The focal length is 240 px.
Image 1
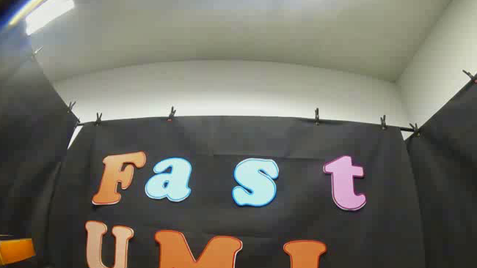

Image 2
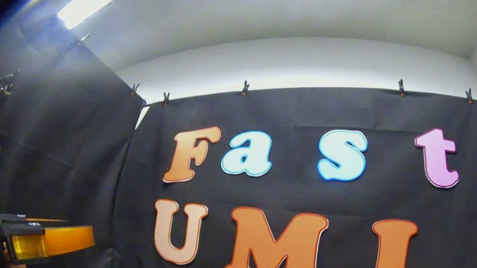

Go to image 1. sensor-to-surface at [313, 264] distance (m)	0.627
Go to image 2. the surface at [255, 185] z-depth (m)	0.785
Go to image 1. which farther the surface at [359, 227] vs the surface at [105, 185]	surface at [105, 185]
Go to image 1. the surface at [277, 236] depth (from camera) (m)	0.693
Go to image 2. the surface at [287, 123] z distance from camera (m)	0.868
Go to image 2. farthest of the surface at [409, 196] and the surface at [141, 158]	surface at [141, 158]
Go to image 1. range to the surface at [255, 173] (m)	0.845
